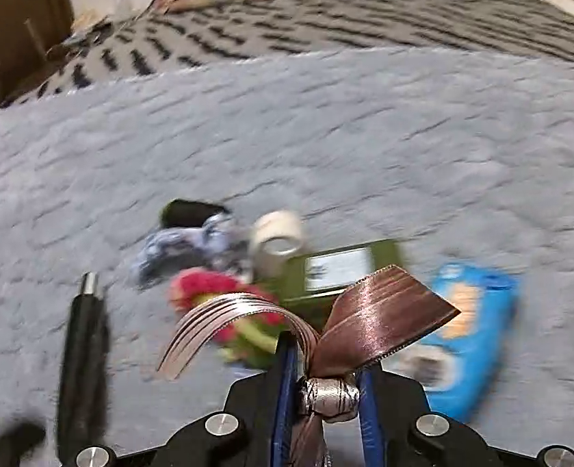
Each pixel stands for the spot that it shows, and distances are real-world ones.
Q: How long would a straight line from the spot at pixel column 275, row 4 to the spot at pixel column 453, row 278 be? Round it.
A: about 1.17 meters
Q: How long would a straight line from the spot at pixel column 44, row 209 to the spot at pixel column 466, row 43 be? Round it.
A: about 0.66 meters
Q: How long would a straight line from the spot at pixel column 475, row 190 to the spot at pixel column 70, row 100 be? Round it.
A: about 0.63 meters
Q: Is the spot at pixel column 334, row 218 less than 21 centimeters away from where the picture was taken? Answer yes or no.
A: no
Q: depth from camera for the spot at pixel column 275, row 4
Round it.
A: about 1.12 meters
